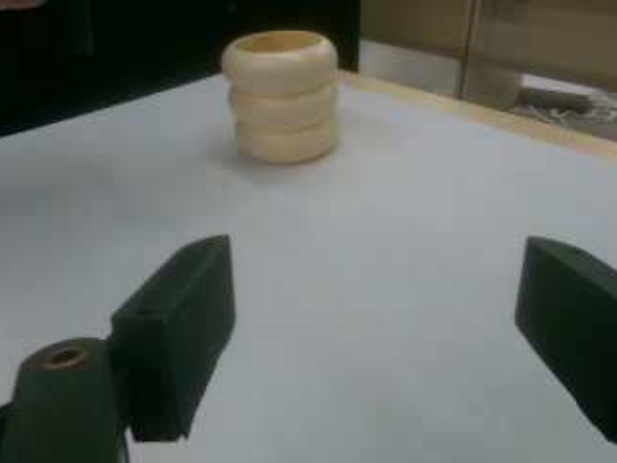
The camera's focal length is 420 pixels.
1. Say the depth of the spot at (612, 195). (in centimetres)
32.1cm
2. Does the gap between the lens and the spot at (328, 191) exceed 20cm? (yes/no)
Yes
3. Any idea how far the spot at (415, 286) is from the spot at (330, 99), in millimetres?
195mm
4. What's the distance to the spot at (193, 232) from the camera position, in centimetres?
32.4cm
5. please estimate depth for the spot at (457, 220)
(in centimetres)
31.1cm
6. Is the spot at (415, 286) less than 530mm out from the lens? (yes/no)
Yes
